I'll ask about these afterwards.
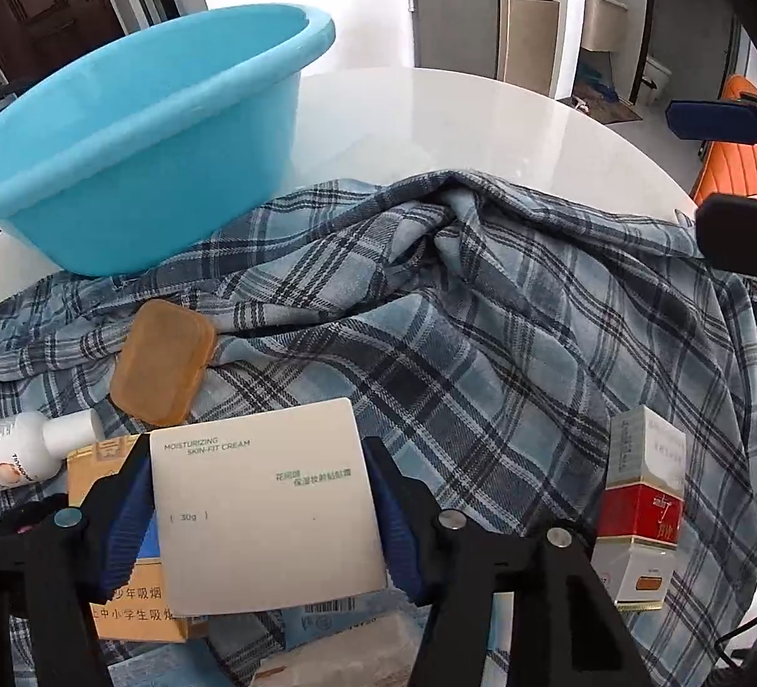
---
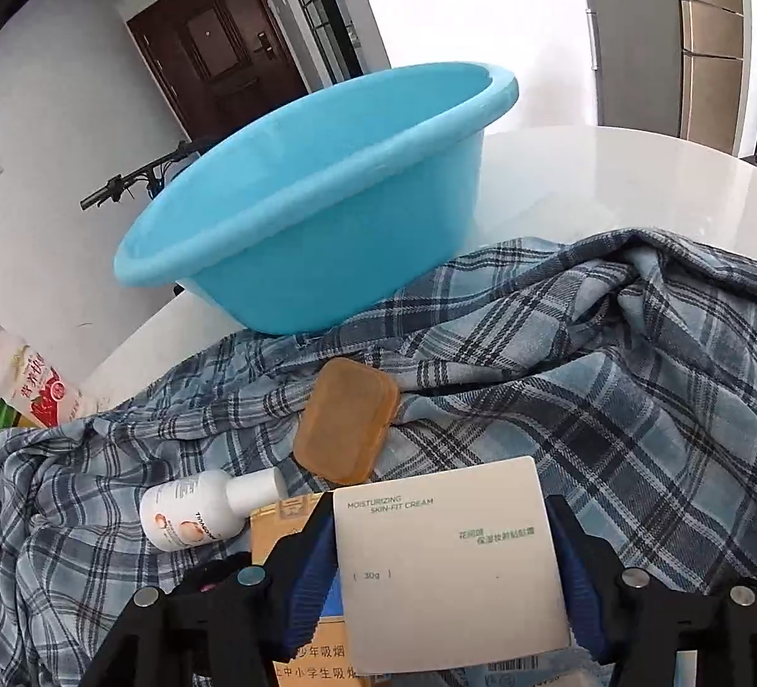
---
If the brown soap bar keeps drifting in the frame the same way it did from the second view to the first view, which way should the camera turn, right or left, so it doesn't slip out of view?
Left.
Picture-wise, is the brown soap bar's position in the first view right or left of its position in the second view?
Left.
